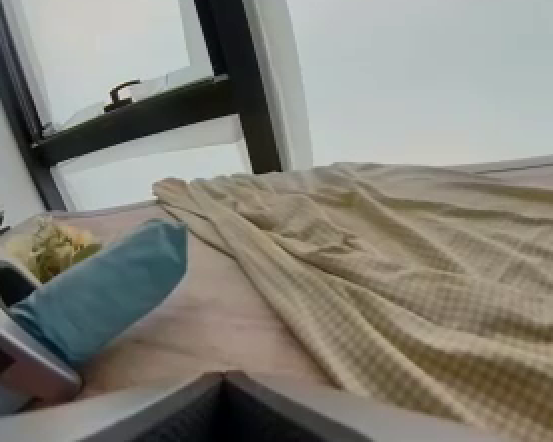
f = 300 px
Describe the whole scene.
A light wooden-looking surface sits beside bright windows with dark frames. A crumpled checked cloth covers the right side, and on the left a blue-green object rests by a gripper part with pale flowers behind it. More of the gripper shows along the bottom edge.
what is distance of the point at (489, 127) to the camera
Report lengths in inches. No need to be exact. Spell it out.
Twenty-seven inches.
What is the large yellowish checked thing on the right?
A rumpled cloth or blanket.
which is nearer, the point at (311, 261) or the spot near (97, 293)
The spot near (97, 293).
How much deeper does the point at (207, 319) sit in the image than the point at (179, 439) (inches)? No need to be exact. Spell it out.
Six inches.
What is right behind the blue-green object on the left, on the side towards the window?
Some pale yellow flowers.
